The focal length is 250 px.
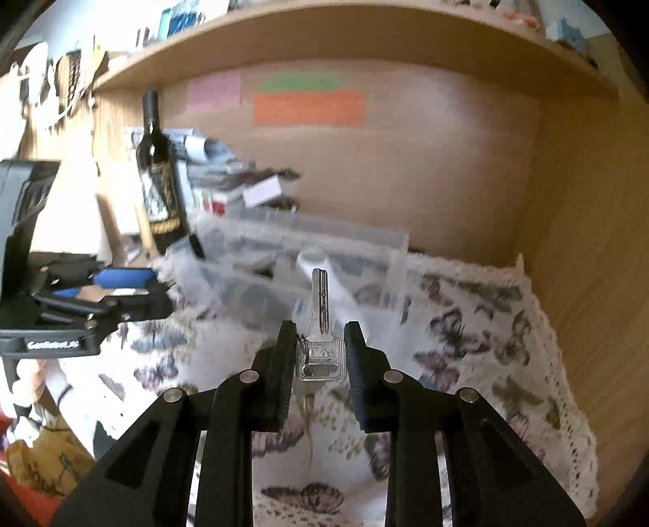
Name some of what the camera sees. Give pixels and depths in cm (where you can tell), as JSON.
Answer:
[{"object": "shelf", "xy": [324, 32]}, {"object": "silver key", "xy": [321, 324], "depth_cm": 11.0}]

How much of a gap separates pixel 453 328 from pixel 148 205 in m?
0.478

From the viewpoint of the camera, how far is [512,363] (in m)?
0.212

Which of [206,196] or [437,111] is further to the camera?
[206,196]

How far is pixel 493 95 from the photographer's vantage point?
0.833 ft

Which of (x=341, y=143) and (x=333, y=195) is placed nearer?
(x=341, y=143)

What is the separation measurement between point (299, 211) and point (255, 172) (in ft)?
0.384

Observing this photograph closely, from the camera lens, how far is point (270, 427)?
0.066m

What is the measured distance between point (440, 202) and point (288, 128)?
0.300 metres

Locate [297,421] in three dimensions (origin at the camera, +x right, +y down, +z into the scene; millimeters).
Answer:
(-17, 125, 177)

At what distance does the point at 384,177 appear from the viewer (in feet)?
1.314

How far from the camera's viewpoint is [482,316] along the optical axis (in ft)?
0.911

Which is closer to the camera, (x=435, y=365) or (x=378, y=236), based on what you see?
(x=435, y=365)

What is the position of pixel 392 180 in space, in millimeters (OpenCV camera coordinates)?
(127, -152, 398)

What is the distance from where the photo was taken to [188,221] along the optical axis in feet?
1.333

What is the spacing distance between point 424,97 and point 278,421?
43.7 cm

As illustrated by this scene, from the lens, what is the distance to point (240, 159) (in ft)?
1.477

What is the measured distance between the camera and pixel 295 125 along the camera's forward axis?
393 millimetres
